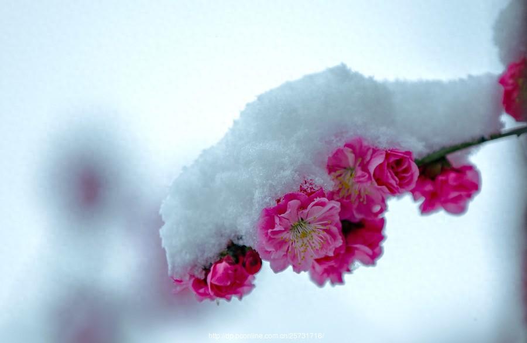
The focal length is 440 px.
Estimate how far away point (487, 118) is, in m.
0.188
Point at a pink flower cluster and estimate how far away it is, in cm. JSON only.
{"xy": [335, 220], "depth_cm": 14.7}
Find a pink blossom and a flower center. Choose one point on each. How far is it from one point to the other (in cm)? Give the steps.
Pink blossom: at (299, 230), depth ≈ 14.6 cm
Flower center: at (307, 238), depth ≈ 14.8 cm
Offset in the image plane ≈ 0.4 cm
Depth offset = 14.8 - 14.6 = 0.2 cm
Total distance = sqrt(offset in the image plane^2 + depth offset^2) = sqrt(0.4^2 + 0.2^2) = 0.4 cm
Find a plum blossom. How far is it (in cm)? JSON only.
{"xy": [225, 276], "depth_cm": 14.7}
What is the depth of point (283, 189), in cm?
14.7
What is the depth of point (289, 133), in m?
0.162
